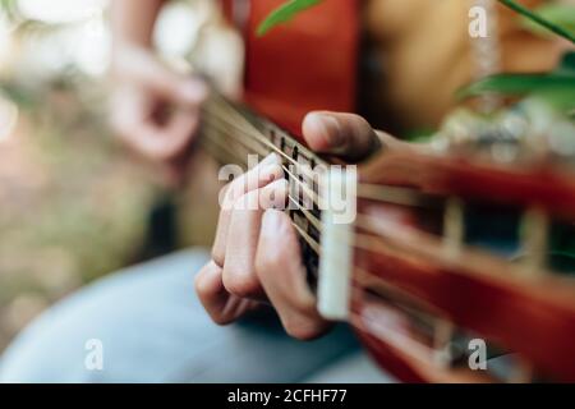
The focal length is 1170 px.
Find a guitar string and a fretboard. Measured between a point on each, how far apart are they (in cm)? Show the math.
Guitar string: pixel (293, 200), depth: about 41.5 cm
Fretboard: pixel (262, 141), depth: about 45.6 cm
Difference across the image: about 2.6 cm
Depth difference = 45.6 - 41.5 = 4.1 cm
Total distance = sqrt(difference across the image^2 + depth difference^2) = sqrt(2.6^2 + 4.1^2) = 4.9 cm
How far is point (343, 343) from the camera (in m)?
0.57
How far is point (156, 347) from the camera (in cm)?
58.4
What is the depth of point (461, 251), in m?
0.34
